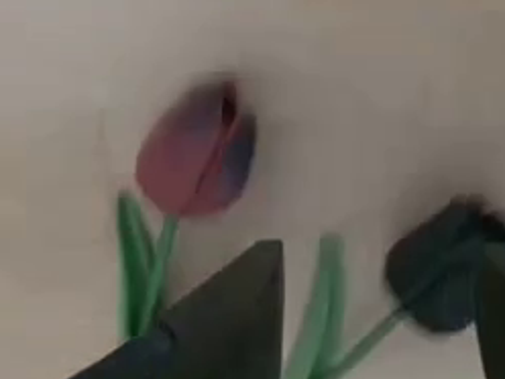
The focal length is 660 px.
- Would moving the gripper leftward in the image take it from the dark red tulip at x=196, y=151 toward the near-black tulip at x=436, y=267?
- no
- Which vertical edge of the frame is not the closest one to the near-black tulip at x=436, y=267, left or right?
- left
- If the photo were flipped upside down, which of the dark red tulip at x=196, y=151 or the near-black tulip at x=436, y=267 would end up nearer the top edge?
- the near-black tulip
